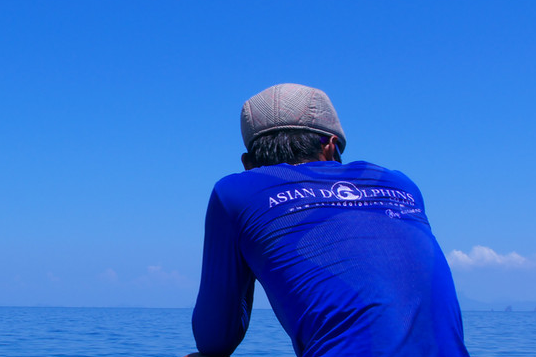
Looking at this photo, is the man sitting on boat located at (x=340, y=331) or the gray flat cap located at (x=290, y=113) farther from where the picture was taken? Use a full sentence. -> Between the man sitting on boat located at (x=340, y=331) and the gray flat cap located at (x=290, y=113), the one lying at greater depth is the gray flat cap.
